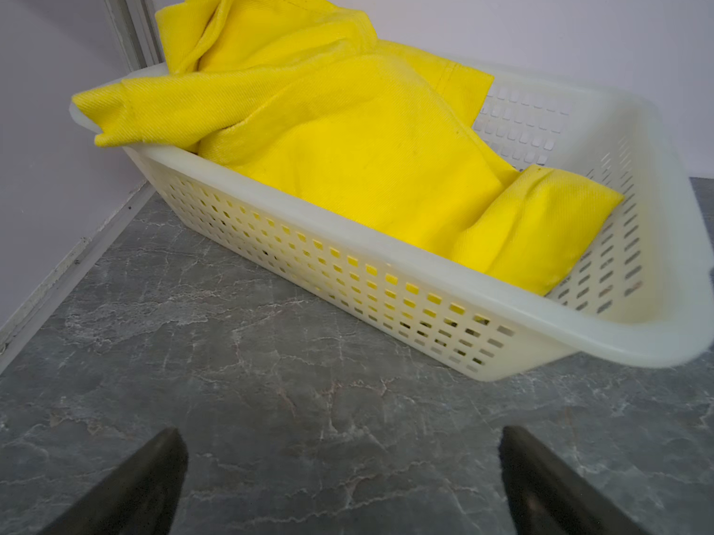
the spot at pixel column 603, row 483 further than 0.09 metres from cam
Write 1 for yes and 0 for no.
1
